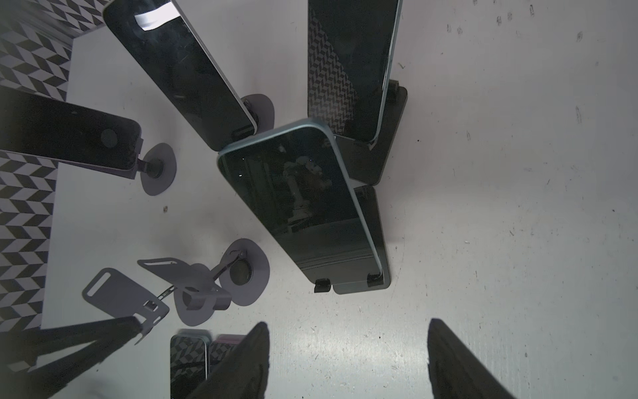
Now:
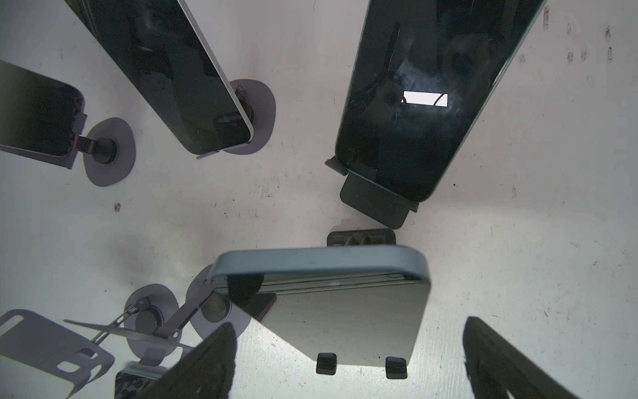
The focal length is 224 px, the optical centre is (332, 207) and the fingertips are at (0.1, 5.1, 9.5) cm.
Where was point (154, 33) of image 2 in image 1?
[183, 66]
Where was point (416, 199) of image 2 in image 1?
[368, 139]
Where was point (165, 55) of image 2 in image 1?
[192, 82]
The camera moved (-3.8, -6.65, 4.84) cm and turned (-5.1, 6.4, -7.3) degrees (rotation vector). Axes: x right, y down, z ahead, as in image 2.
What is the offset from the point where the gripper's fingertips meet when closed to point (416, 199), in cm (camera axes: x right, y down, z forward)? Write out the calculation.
In image 1: (368, 139)
Lens distortion: small, but non-square pixels can throw off triangulation
Estimated depth: about 14.9 cm
Right of the camera = (x - centre x) * depth / focal length = (416 - 332) * 14.9 / 224 = 5.6 cm
Down from the camera = (y - centre y) * depth / focal length = (199 - 207) * 14.9 / 224 = -0.5 cm
From the fingertips = (right, down, depth) - fingertips = (5.6, -0.5, 14.9) - (0.1, 5.1, 9.5) = (5.5, -5.6, 5.4) cm
Between the fingers? no
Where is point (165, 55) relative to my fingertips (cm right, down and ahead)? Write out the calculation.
In image 1: (192, 82)
Lens distortion: small
With the camera's turn undone = (192, 82) rotated by (5.1, -6.4, 7.3) degrees = (165, 21)
Parallax in y = 21 - 55 = -34 px
Pixels from centre = 21 - 207 = -186 px
Depth = (focal length * move down - pixels from centre * move ahead) / parallax = (224 * (-6.65) - (-186) * 4.84) / (-34) = (-1489.6 - (-900.24)) / (-34) = -589.36 / (-34) = 17.3 cm
Right of the camera: about -13.1 cm
Down from the camera: about -11.0 cm
From the fingertips = (right, down, depth) - fingertips = (-13.1, -11.0, 17.3) - (0.1, 5.1, 9.5) = (-13.2, -16.1, 7.8) cm
Between the fingers? no
